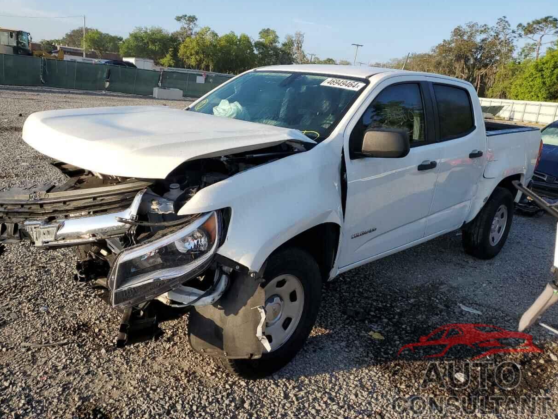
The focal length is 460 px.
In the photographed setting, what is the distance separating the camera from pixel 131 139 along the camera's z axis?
8.45 ft

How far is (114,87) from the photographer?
91.5ft

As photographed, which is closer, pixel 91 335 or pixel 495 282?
pixel 91 335

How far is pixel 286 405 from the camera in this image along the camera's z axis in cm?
276

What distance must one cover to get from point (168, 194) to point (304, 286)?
1050 mm

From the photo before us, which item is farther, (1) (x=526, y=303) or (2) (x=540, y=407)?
(1) (x=526, y=303)

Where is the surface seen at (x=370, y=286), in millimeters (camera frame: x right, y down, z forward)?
(889, 742, 4439)

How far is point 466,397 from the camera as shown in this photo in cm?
304

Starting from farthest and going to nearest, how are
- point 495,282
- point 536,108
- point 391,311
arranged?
point 536,108
point 495,282
point 391,311

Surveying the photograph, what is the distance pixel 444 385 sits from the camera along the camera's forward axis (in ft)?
10.2

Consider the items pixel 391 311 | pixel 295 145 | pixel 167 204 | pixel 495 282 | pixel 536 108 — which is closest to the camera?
pixel 167 204

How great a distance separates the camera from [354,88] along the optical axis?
3.59 metres

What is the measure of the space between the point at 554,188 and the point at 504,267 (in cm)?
348

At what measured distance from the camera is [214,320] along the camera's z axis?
263 cm

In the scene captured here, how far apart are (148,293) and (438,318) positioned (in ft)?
8.86

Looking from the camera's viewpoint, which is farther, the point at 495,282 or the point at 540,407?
the point at 495,282

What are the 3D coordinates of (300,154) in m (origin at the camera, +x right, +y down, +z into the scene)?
(0.14, -0.35, 2.91)

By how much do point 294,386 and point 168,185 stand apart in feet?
4.95

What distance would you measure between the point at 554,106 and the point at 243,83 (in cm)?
4267

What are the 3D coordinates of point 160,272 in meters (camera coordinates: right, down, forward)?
(-0.60, 0.32, 2.30)

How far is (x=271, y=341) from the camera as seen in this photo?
2.87 metres

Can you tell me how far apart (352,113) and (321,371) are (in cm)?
185

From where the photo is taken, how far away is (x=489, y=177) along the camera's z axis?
497 centimetres
